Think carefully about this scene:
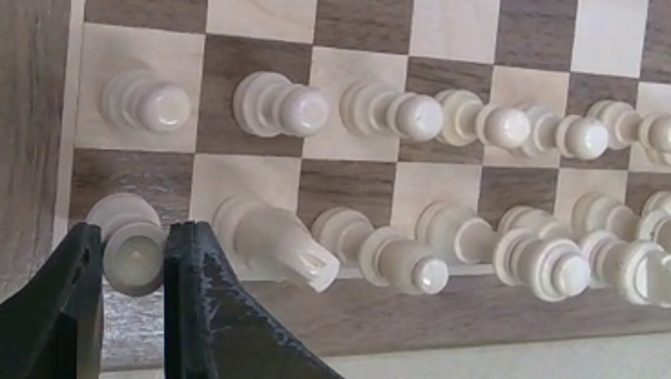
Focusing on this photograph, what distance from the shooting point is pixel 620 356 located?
12.89 inches

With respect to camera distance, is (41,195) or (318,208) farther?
(318,208)

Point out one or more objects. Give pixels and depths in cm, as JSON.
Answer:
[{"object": "board", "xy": [22, 119], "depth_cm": 16.6}]

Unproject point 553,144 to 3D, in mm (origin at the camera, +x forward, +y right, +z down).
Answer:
(248, 63, -14)

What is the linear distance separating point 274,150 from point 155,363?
6.1 cm

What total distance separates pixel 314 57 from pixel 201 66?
1.25 inches

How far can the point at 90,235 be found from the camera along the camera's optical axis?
131 mm

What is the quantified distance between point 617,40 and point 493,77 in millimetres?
51

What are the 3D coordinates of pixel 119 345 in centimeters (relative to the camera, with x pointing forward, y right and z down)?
(18.8, -5.3, 3.8)

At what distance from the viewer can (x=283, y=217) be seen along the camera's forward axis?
17.8 cm

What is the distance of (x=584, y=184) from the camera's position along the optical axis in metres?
0.27

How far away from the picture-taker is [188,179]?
0.19 metres

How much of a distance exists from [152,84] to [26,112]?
0.099 feet

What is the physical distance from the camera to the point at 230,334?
0.303 feet

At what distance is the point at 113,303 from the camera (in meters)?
0.19

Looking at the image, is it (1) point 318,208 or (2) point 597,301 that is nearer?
(1) point 318,208

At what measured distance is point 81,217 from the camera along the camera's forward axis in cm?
17.8
